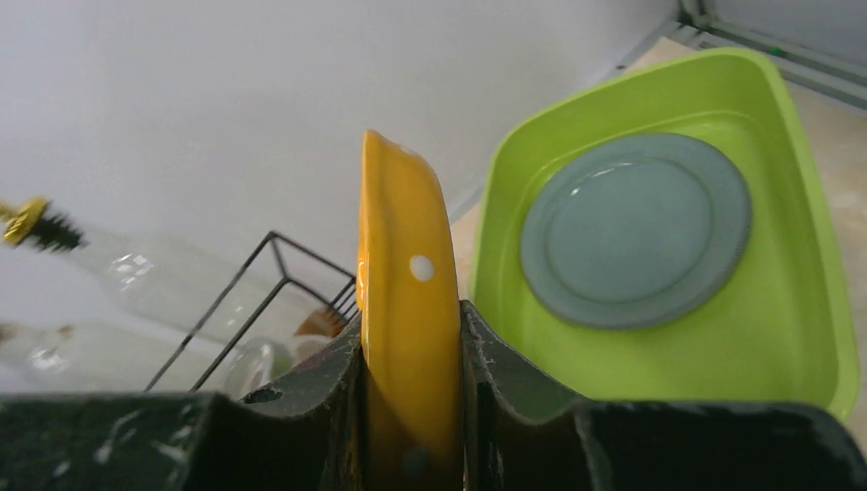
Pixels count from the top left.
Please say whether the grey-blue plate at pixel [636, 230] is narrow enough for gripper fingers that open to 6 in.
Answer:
No
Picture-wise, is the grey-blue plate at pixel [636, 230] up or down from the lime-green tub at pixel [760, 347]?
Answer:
Up
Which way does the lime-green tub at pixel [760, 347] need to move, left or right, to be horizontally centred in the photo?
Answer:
Left
